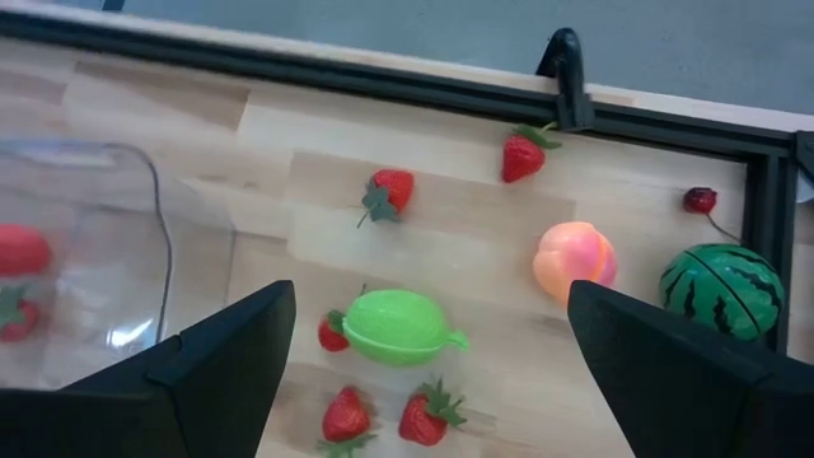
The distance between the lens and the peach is ten inches.
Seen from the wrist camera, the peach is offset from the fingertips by four inches to the right.
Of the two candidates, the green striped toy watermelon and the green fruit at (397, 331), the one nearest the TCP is the green fruit.
